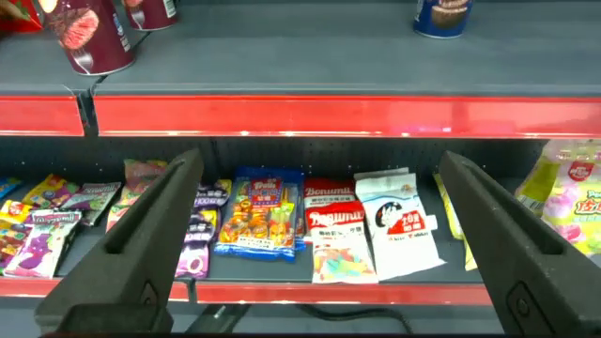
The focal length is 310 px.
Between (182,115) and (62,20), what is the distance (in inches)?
5.79

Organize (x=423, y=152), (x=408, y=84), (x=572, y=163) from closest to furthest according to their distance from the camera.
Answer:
(x=408, y=84)
(x=572, y=163)
(x=423, y=152)

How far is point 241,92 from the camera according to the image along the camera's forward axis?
12.13 inches

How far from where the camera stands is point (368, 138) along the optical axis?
0.73 metres

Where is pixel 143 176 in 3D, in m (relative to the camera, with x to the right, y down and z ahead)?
(-0.396, 0.004, 0.784)

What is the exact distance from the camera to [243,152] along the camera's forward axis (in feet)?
2.49

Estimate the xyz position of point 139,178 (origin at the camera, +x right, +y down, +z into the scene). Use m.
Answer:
(-0.405, 0.008, 0.783)

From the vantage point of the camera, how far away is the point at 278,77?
0.33m

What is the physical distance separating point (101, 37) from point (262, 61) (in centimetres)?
16.9

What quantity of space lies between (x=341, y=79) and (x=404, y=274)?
1.466 feet

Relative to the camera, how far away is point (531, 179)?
639 mm

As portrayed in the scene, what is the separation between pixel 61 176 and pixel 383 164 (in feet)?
2.78

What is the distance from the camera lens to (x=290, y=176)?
750 millimetres

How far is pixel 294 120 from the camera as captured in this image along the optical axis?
31.0 cm

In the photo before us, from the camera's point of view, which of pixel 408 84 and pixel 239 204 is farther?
pixel 239 204

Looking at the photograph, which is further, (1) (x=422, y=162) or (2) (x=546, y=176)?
(1) (x=422, y=162)

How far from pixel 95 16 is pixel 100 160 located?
1.930 ft

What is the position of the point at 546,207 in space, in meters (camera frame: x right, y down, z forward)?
(0.487, 0.063, 0.604)

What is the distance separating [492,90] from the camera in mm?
297

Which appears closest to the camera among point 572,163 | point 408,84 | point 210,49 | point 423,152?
point 408,84

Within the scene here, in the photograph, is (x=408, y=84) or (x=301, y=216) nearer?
(x=408, y=84)

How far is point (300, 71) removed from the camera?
338mm

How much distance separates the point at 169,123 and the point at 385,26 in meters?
0.33
